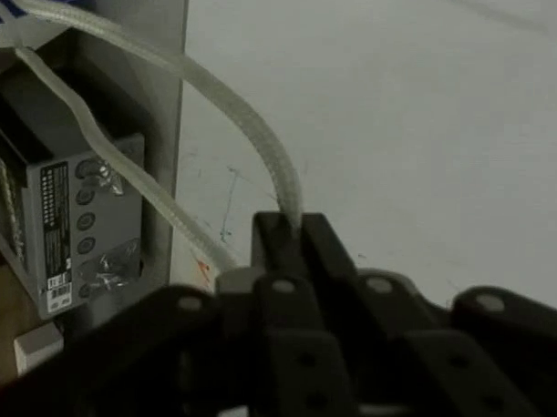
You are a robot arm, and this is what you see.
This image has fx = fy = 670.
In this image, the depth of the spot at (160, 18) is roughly 68 cm.
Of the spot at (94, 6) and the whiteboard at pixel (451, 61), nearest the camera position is the whiteboard at pixel (451, 61).
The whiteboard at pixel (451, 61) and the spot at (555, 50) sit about 7 cm from each other.
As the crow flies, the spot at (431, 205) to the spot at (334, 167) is 9 cm.
